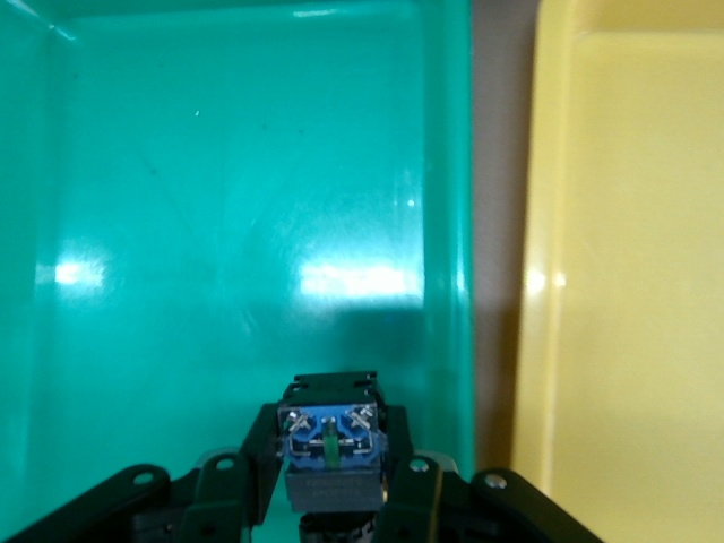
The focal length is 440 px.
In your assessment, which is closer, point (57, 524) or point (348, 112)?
point (57, 524)

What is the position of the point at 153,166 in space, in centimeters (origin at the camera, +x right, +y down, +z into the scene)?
(-11.5, -5.8, 23.7)

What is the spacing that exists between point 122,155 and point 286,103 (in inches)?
3.76

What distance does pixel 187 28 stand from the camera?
0.241m

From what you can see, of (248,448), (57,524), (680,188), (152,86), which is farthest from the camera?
(152,86)

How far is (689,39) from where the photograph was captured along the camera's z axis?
0.708 feet

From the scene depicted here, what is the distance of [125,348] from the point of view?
0.232 metres

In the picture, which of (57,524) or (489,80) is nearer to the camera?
(57,524)

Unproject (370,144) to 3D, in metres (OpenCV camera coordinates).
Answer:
(0.003, -0.067, 0.228)

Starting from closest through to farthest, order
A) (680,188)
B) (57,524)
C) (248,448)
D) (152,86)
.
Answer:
(57,524) → (248,448) → (680,188) → (152,86)

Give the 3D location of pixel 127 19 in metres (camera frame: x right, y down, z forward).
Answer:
(-0.133, -0.142, 0.243)

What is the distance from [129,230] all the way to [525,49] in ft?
0.755

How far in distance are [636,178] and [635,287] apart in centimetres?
5.4

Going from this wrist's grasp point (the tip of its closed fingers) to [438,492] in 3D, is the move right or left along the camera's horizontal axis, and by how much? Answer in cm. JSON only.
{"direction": "right", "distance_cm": 2.9}

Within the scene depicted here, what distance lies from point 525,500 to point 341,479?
0.056 metres

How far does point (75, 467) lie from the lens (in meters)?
0.230

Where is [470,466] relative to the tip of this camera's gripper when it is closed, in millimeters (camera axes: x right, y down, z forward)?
(58, 28, 33)

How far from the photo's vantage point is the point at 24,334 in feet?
0.743

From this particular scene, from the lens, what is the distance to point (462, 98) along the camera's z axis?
0.206 meters

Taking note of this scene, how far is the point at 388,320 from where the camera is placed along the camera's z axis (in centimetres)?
22.0

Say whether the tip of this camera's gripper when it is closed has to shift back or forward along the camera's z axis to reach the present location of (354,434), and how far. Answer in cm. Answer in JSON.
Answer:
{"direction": "back", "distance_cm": 2.8}

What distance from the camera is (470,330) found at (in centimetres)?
19.8

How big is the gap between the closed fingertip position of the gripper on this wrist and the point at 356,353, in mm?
60

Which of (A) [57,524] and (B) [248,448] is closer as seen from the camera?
(A) [57,524]

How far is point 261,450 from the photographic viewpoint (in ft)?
0.419

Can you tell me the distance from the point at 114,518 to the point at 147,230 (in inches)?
6.74

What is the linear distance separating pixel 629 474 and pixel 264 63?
0.278 metres
